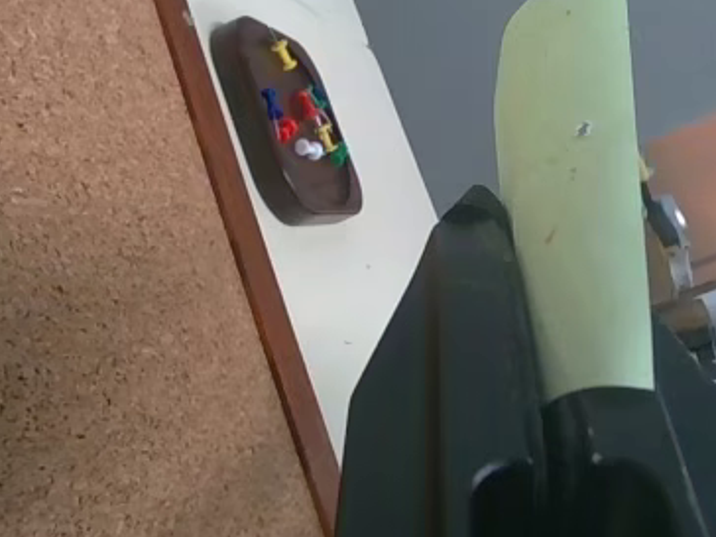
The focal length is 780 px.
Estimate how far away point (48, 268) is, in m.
0.154
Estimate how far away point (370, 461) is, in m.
0.061
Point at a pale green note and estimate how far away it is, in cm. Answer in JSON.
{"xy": [565, 71], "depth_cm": 8.3}
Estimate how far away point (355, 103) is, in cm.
47.6
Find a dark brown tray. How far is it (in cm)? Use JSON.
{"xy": [307, 191], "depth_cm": 30.7}
